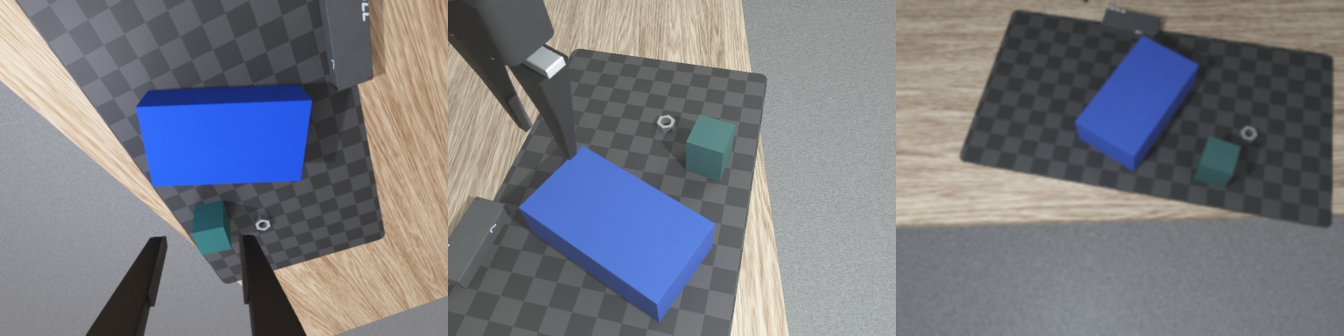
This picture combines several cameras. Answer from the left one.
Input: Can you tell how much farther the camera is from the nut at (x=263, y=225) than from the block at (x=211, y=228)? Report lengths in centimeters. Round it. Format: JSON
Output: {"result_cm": 8}
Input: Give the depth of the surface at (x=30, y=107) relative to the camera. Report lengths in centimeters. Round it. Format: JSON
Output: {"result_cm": 117}
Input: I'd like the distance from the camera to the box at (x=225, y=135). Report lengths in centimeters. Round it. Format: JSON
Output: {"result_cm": 35}
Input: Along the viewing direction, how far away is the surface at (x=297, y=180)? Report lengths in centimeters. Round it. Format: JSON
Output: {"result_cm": 39}
